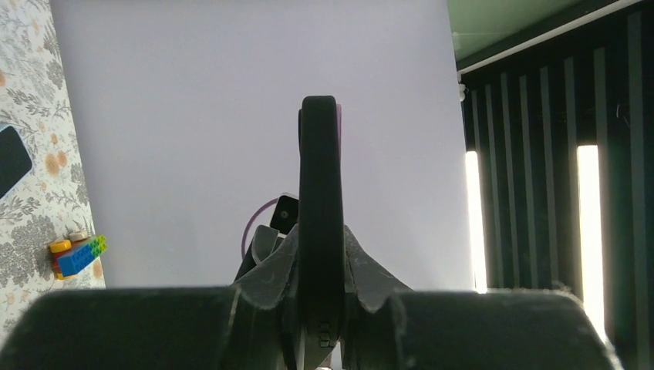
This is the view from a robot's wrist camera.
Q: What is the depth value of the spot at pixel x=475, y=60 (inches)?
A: About 84.9 in from the camera.
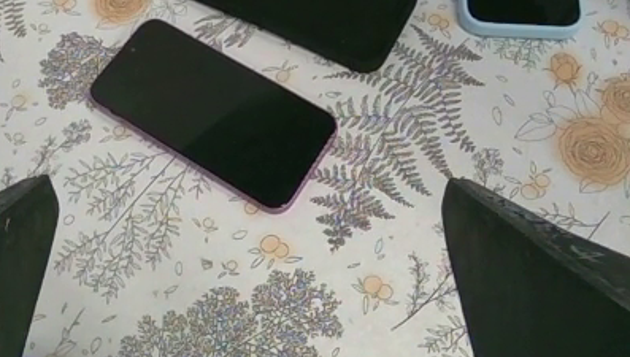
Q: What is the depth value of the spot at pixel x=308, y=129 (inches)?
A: About 16.0 in from the camera.
